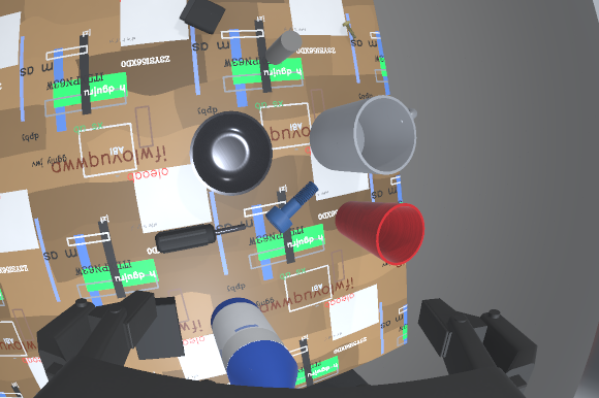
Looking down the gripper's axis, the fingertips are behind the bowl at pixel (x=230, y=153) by 25.4 centimeters.
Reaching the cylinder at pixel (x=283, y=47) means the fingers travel 0.8 centimeters to the left, 16.2 centimeters up and 22.9 centimeters forward.
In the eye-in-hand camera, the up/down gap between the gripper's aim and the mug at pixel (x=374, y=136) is 6.8 centimeters up.
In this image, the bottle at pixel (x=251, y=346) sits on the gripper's left.
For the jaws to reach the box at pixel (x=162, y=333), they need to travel 14.6 centimeters to the left, 15.2 centimeters down and 19.1 centimeters forward.
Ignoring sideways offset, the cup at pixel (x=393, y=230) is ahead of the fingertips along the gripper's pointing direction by 26.1 centimeters.
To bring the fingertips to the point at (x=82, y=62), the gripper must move 23.3 centimeters to the left, 15.4 centimeters up and 20.1 centimeters forward.
